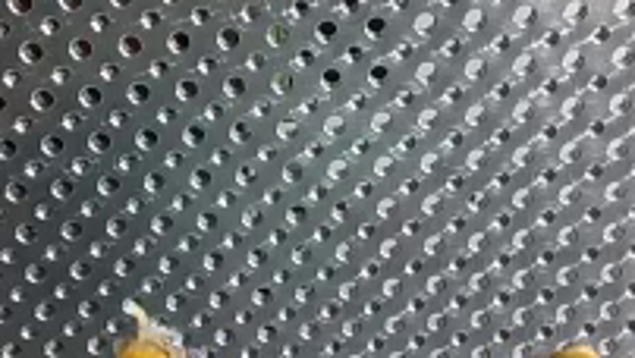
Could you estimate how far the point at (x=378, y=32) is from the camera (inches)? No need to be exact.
15
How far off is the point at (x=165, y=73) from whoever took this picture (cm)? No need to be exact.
40
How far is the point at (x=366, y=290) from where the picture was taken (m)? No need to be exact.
0.43
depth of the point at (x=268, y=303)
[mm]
436
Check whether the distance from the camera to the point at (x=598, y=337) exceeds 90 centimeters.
No
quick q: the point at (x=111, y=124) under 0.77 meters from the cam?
Yes
